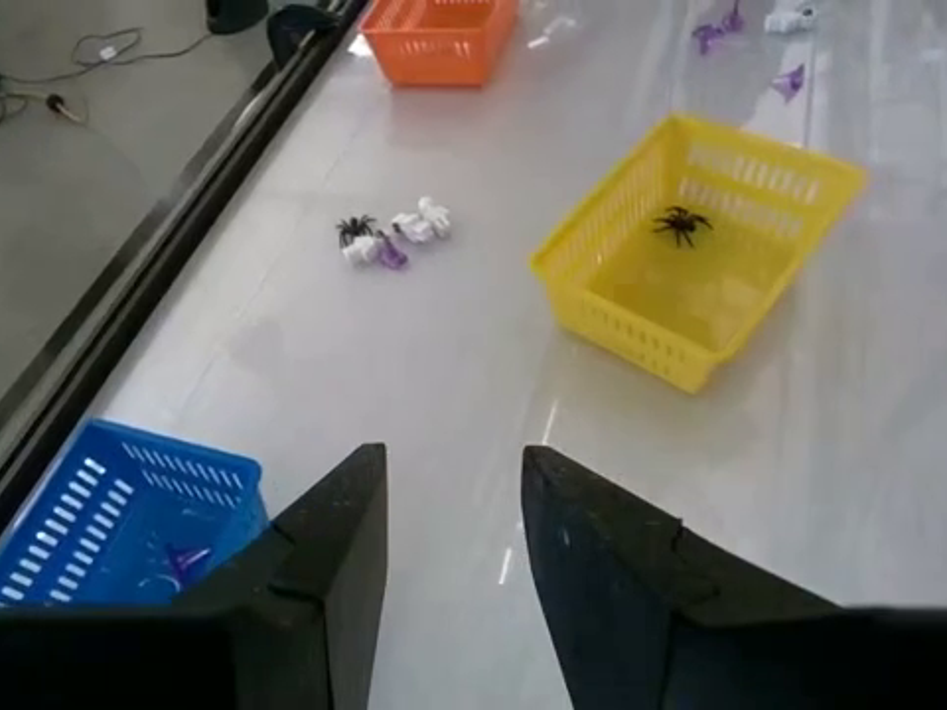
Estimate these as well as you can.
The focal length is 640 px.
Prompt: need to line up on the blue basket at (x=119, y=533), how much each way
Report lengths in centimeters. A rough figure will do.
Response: 17cm left; 16cm down

